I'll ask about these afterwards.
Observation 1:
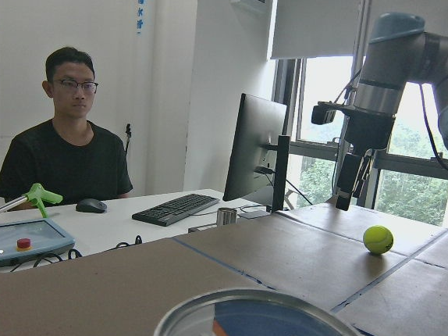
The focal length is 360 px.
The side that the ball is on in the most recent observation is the right.
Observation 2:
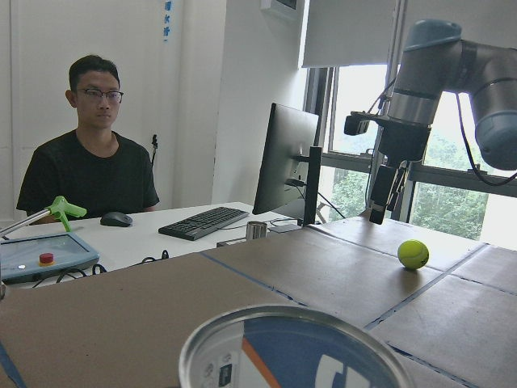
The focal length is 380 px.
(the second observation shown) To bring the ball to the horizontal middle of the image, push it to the left.
